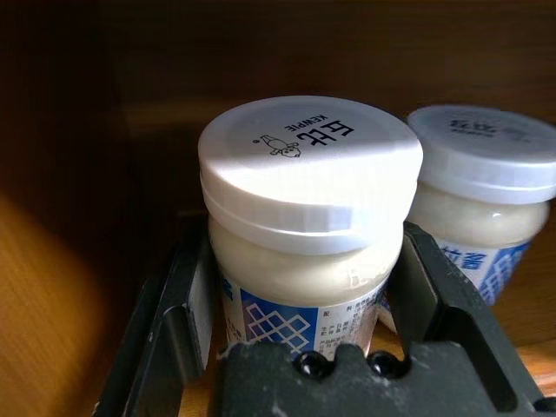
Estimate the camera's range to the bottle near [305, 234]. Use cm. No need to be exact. Somewhere near 6 centimeters.
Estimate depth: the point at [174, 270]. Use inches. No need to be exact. The point at [174, 270] sits about 3 inches away.
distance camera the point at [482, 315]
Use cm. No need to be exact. The depth is 7 centimeters.
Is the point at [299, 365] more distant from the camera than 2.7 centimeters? yes
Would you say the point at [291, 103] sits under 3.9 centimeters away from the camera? no
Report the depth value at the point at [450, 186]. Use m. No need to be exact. About 0.10 meters from the camera.
